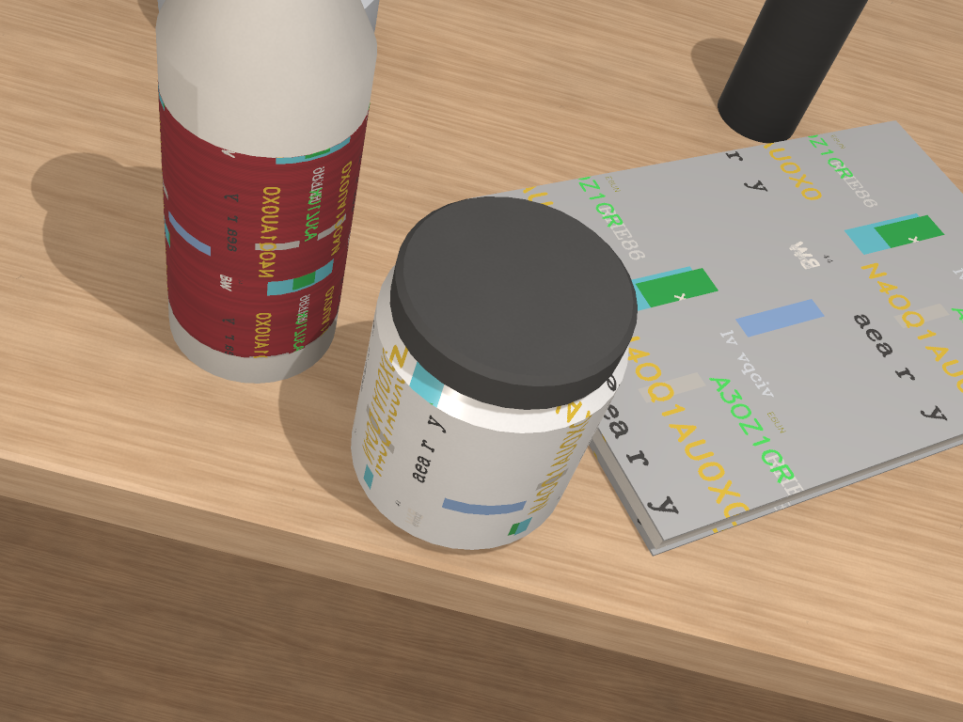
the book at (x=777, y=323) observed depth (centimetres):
43.0
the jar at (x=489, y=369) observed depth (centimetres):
27.9
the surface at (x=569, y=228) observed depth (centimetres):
31.6
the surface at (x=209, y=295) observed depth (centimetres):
34.2
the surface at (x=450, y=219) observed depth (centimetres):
30.9
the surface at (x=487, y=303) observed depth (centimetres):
29.2
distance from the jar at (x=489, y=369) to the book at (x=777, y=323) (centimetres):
19.2
